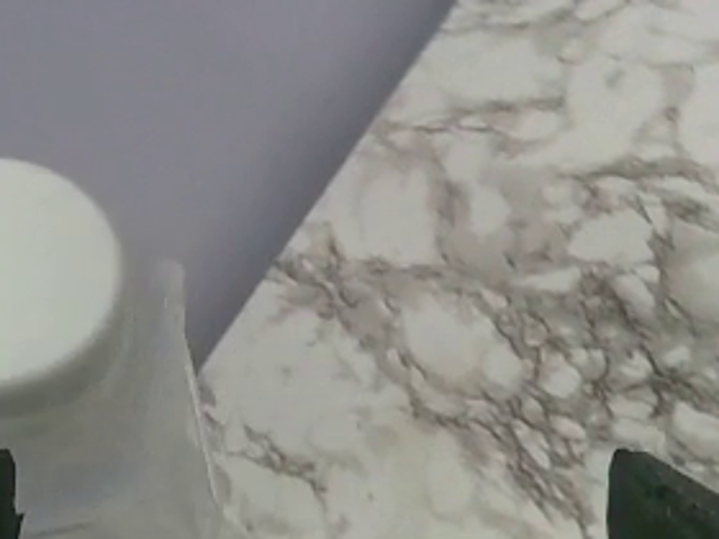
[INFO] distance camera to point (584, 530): 21in
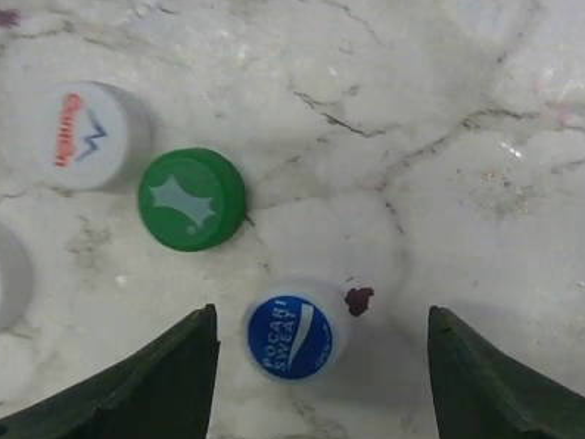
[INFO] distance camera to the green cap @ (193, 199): 6in
